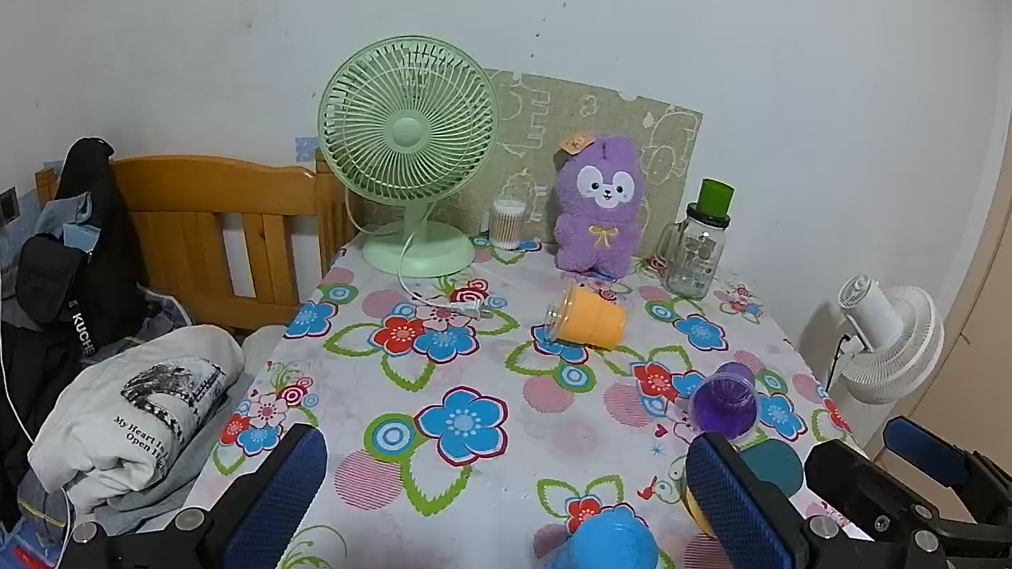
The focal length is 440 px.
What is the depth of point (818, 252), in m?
0.762
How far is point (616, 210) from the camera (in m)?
0.633
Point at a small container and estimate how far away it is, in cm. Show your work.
Pixel: (587, 318)
Edge pixels: (581, 343), (590, 290)
Span in the image = √((590 - 581)² + (343 - 290)²) = 54 px
Physical span ≈ 6.1 cm
Depth = focal length × physical span / span in the image = 440 × 6.1 / 54 = 49.7 cm
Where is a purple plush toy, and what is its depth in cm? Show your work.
Pixel: (598, 187)
Edge pixels: (560, 207), (638, 207)
Span in the image = 638 - 560 = 78 px
Physical span ≈ 12.3 cm
Depth = focal length × physical span / span in the image = 440 × 12.3 / 78 = 69.4 cm
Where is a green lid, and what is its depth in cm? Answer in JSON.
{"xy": [716, 194], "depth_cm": 57.5}
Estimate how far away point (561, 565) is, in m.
0.220
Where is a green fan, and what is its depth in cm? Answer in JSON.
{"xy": [406, 114], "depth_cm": 44.7}
